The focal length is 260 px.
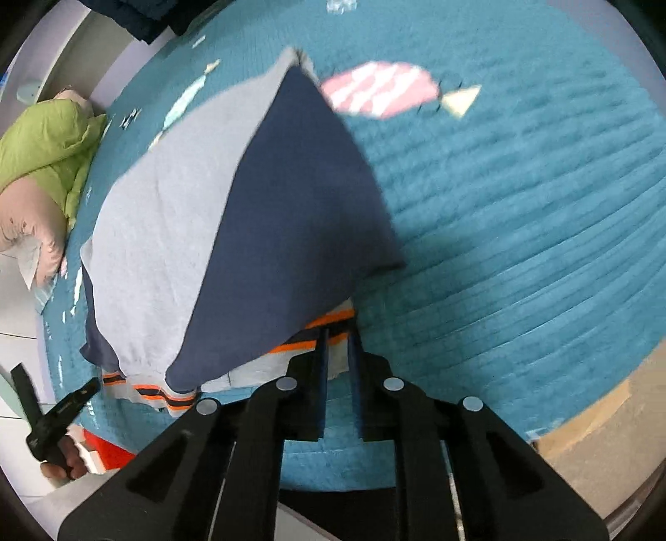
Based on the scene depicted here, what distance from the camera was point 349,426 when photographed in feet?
0.462

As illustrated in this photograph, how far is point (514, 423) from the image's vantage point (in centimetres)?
10.6

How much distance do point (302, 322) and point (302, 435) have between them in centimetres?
8.8

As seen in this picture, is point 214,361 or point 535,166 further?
point 214,361

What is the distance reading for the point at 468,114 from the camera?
13.4 cm

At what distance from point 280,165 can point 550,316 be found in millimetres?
199

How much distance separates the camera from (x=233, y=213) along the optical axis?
0.170m

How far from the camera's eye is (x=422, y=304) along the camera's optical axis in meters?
0.136

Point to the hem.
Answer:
(316,322)

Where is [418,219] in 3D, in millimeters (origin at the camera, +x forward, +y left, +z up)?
(142, -50, 30)

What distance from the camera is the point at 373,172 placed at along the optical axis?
0.155 meters

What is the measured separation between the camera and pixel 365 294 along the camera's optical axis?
0.488 feet

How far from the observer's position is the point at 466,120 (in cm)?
13.5

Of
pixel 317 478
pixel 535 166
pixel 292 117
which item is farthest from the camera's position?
pixel 292 117

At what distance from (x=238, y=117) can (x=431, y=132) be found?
0.171 meters

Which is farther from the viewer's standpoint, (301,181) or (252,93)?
(252,93)

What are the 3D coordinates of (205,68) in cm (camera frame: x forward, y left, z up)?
(28.9, 21.1, 33.6)

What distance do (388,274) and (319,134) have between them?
0.366ft
